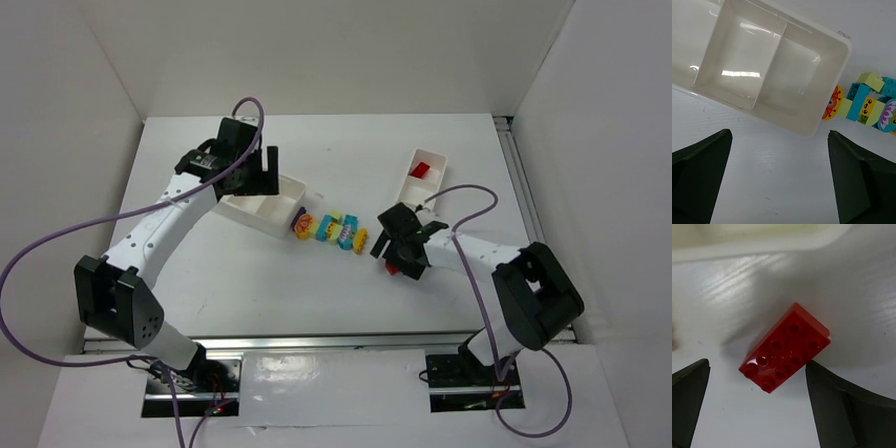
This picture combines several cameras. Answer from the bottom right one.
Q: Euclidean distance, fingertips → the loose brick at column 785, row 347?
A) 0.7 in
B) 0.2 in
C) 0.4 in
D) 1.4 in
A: D
